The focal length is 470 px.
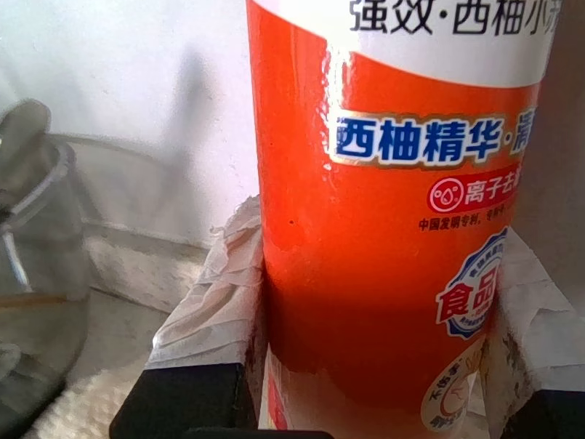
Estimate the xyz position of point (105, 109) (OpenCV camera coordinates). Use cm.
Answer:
(-8.2, -4.8, 21.5)

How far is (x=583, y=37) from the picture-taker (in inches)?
4.08

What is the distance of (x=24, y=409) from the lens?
21.5 centimetres

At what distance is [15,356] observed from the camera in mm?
236

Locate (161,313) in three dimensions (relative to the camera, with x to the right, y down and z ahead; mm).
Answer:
(-70, 51, 256)

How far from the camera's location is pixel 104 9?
18.6 cm

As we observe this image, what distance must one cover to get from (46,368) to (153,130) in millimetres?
128

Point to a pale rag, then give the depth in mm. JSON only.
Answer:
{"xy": [75, 408], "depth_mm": 199}

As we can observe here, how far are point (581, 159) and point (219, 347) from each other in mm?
99

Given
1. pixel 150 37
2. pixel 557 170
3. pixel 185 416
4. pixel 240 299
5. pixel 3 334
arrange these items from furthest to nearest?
pixel 3 334
pixel 150 37
pixel 557 170
pixel 240 299
pixel 185 416

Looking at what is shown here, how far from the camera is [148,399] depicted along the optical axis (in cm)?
7.7

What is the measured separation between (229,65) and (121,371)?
0.431 feet

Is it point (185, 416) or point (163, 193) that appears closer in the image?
point (185, 416)

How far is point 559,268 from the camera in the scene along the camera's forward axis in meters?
0.132

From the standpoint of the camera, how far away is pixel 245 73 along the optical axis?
16.5cm

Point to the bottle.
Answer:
(394, 241)

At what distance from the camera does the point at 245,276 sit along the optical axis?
103 mm

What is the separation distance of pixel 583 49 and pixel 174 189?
0.542ft

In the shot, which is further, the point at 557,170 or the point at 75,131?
the point at 75,131
